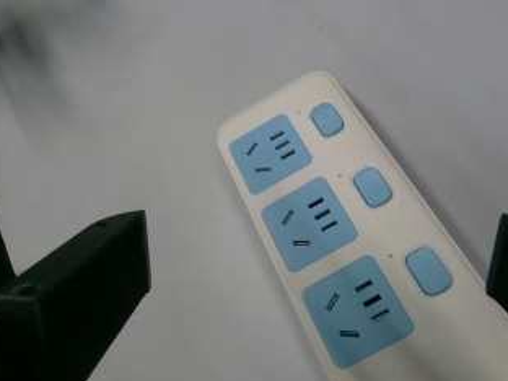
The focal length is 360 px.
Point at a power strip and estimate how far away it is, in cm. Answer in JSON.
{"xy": [360, 236], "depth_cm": 15.0}
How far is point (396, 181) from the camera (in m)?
0.15
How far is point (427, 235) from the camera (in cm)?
14.3
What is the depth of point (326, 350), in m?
0.14
